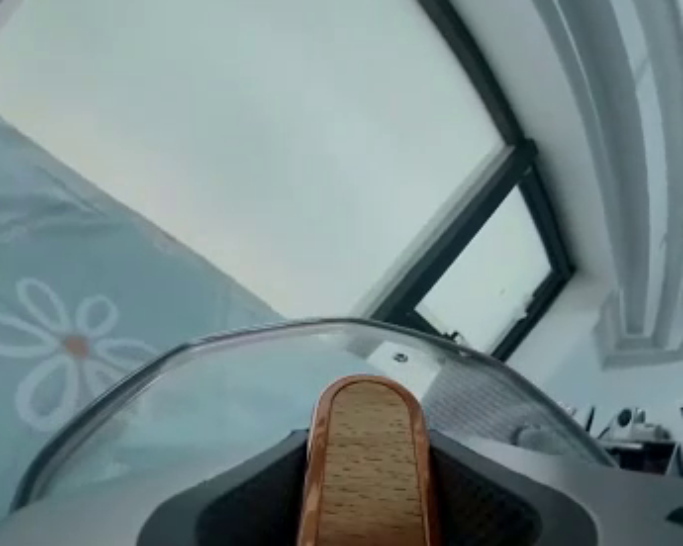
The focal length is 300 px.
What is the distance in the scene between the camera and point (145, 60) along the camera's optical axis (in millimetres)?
630

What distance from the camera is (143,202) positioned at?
765 millimetres

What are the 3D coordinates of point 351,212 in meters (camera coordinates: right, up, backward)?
(0.032, 0.203, -0.994)

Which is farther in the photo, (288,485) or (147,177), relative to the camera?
(147,177)

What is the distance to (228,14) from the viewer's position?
65.4 cm

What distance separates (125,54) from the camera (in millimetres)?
604

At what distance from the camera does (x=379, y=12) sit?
30.32 inches

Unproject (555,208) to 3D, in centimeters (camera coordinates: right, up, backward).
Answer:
(104.7, 32.4, -126.1)

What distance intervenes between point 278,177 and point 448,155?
62.9 centimetres

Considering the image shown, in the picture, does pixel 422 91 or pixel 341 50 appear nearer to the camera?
pixel 341 50

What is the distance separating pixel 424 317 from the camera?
124.9cm

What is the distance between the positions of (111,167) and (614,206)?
1.86 m

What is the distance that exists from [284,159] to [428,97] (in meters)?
0.55

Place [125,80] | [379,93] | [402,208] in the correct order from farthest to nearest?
[402,208], [379,93], [125,80]

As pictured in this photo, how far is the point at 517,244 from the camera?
1.30 metres

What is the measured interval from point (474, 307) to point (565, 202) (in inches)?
26.08

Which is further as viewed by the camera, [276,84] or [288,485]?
[276,84]

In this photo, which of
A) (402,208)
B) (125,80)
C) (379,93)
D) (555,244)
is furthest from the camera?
(555,244)

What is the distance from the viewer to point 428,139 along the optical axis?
0.99m

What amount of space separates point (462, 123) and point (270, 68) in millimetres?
702

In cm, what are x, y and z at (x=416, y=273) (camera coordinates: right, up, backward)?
(27.6, -0.3, -108.0)

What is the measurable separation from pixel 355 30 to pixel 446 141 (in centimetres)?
49.4

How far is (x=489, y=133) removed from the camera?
41.93 inches
